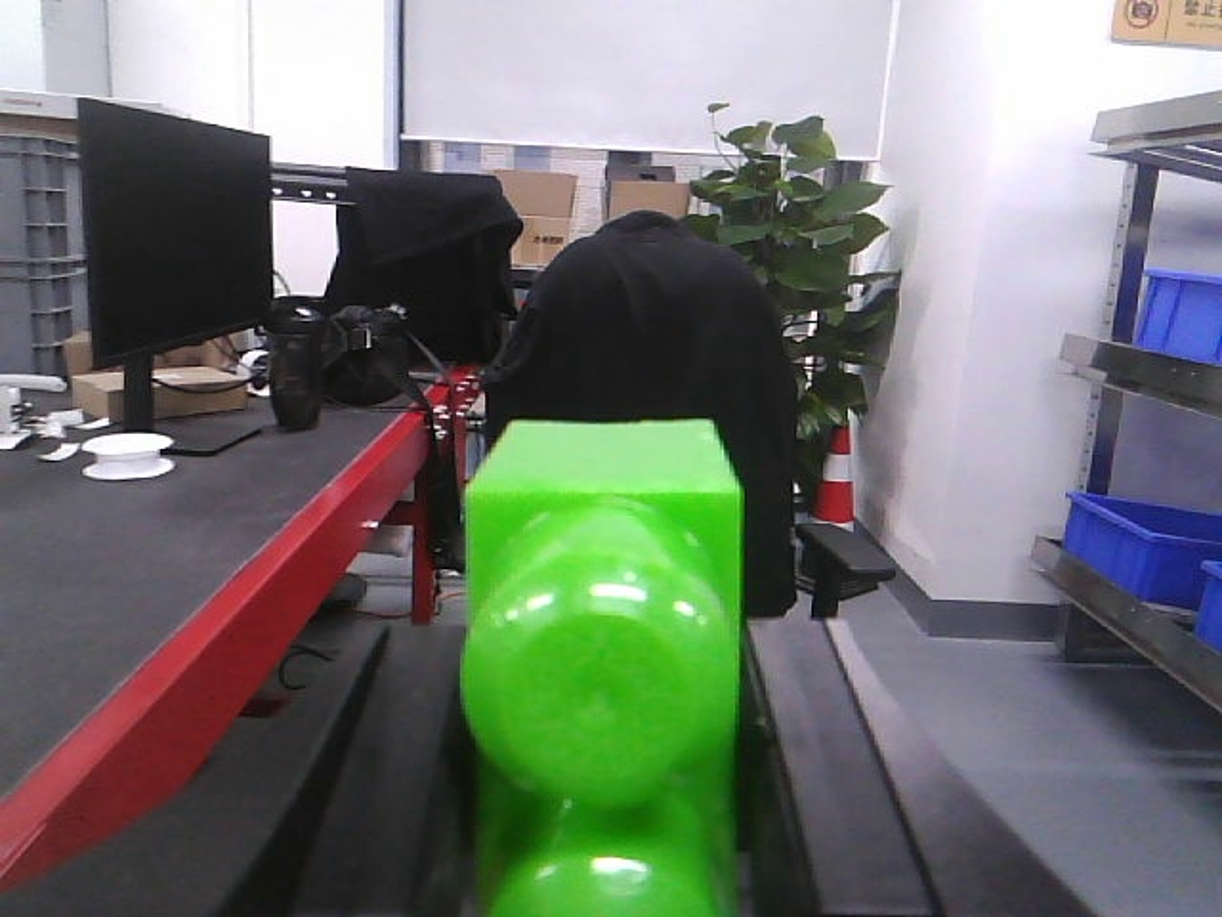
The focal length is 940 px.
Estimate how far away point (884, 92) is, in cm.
330.6
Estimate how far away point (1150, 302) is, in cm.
201.9
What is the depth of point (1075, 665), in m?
2.49
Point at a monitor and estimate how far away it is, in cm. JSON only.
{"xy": [176, 190], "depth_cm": 129.1}
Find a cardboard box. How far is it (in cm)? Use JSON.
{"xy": [214, 392], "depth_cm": 158.4}
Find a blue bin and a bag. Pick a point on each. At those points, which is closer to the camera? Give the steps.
Blue bin: pixel (1180, 314), depth ≈ 193.5 cm
Bag: pixel (371, 352), depth ≈ 169.9 cm
Depths: 169.9 < 193.5
Closer to the camera: bag
